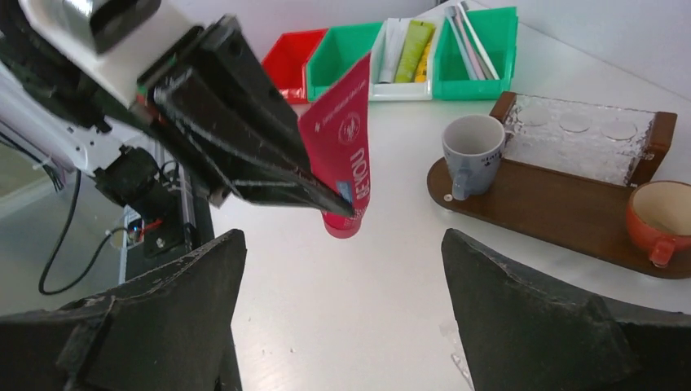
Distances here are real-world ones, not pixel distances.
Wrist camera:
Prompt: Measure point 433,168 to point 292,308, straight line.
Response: About 27.2cm, straight-line.

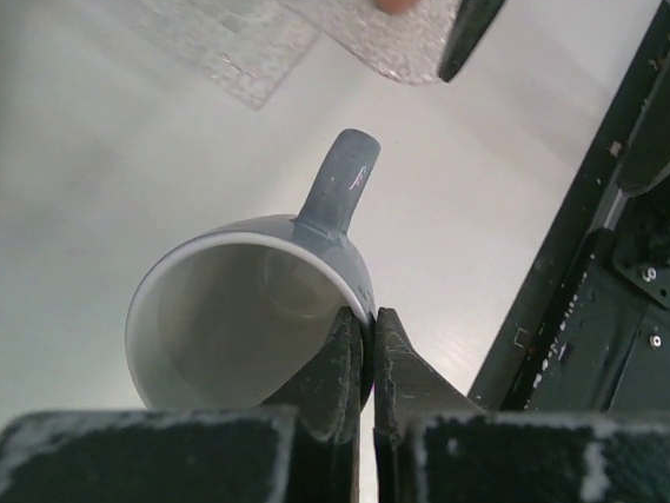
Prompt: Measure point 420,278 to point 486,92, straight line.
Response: About 17.4cm, straight-line.

